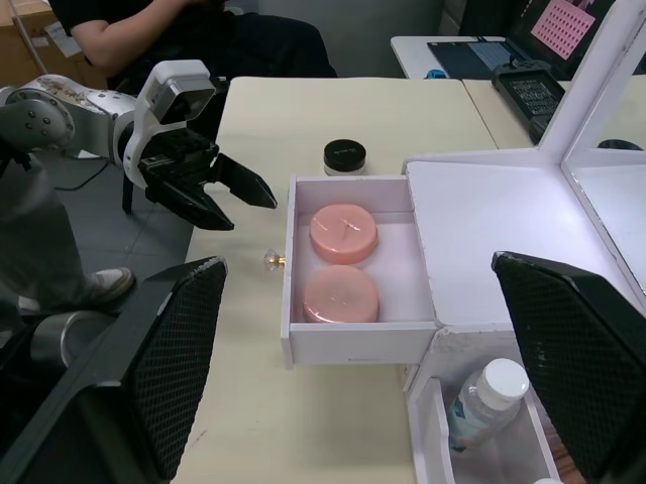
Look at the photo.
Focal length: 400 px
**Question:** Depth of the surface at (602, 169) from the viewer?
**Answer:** 31.3 cm.

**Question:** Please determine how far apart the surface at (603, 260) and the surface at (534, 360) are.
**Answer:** 22.3 cm.

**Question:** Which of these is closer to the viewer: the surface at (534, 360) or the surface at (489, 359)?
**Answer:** The surface at (534, 360).

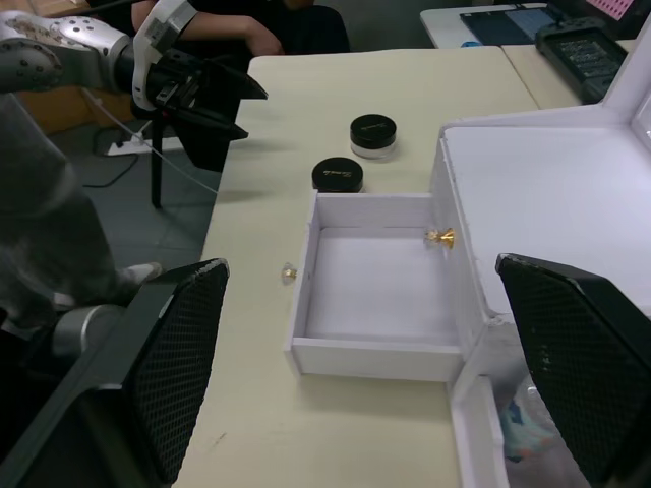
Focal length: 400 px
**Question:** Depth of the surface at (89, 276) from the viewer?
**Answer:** 100.3 cm.

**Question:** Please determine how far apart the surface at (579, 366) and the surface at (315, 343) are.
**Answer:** 19.6 cm.

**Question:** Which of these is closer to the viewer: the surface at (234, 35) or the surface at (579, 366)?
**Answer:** The surface at (579, 366).

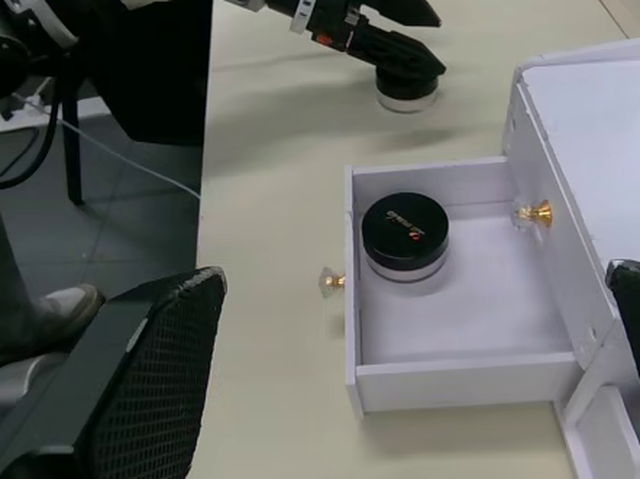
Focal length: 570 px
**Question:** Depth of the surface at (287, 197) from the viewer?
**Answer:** 42.1 cm.

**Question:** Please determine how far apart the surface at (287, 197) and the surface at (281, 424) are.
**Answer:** 17.0 cm.

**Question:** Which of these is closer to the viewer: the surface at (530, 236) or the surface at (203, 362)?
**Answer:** The surface at (203, 362).

